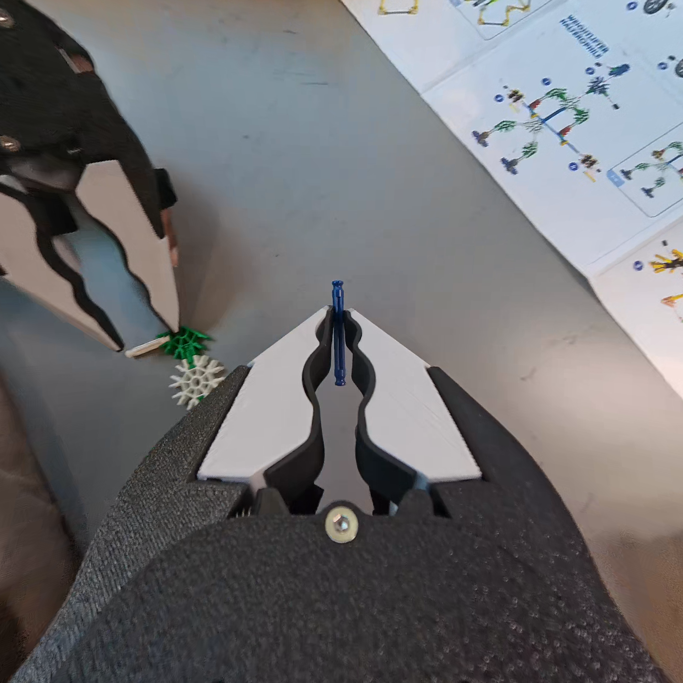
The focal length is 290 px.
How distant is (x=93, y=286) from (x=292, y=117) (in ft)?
0.68

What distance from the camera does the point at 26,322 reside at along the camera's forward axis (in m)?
0.22

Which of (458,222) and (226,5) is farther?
(226,5)

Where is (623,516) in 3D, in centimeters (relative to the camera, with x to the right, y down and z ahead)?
(17.1, 10.6, 17.3)

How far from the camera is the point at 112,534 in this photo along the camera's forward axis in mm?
54

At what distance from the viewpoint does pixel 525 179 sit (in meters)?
0.21

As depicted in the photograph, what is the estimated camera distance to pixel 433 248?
0.21 meters

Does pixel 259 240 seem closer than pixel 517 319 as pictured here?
No

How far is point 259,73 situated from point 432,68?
143 millimetres

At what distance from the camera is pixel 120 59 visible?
0.25 meters

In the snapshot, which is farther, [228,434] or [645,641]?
[645,641]

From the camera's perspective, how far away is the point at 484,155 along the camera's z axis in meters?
0.21

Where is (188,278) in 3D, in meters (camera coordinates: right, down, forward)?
(-0.116, -0.048, 0.217)

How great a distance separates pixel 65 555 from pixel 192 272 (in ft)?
0.67

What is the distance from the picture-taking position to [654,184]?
203 mm

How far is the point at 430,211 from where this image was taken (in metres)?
0.21

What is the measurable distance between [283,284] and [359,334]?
11.6 cm

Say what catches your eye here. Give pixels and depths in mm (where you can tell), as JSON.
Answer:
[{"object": "printed instruction sheet", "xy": [554, 111], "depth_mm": 217}, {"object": "thin blue rod", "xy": [338, 332]}]
